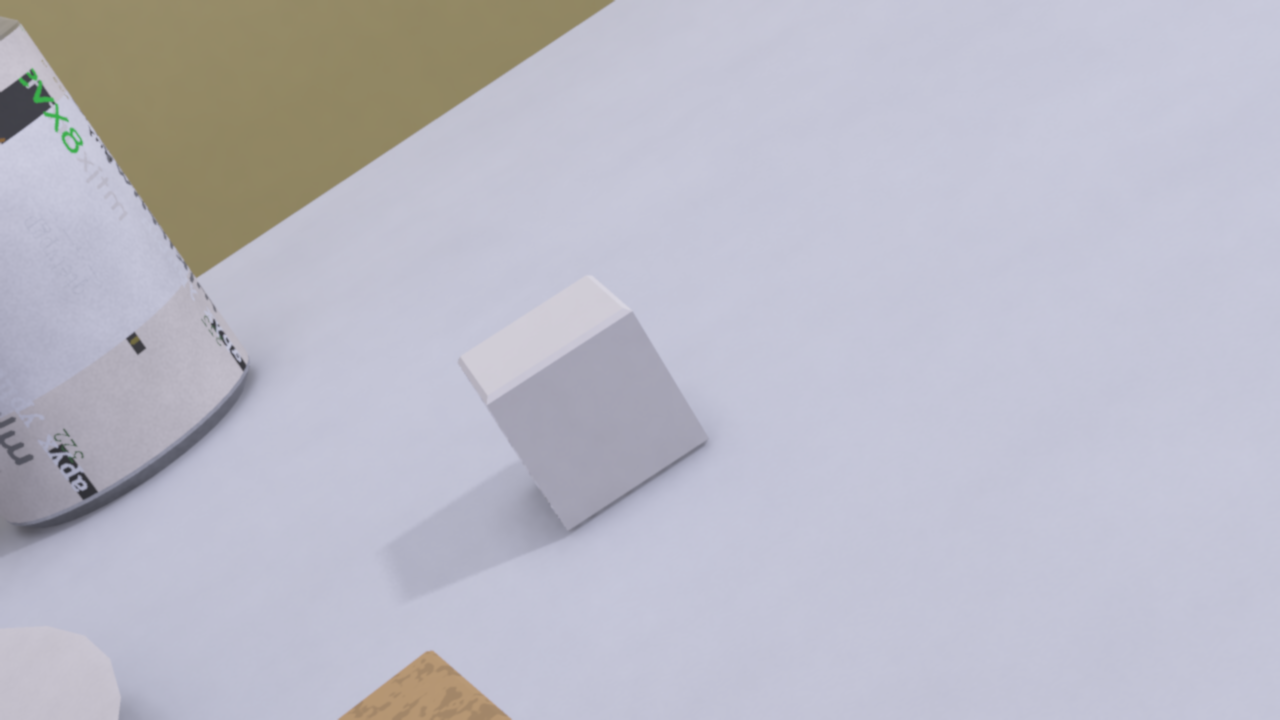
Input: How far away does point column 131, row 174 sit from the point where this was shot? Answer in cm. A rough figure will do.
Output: Around 83 cm
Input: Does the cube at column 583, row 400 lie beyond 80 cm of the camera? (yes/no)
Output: No
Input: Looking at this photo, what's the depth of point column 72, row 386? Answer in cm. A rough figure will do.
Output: Around 47 cm
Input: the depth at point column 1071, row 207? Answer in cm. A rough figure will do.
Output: Around 34 cm
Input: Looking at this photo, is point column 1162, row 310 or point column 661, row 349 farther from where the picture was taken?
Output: Point column 661, row 349
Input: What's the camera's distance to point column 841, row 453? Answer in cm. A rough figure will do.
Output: Around 30 cm
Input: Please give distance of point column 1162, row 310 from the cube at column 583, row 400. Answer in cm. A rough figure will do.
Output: Around 9 cm
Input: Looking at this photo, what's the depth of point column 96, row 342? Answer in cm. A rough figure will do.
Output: Around 47 cm
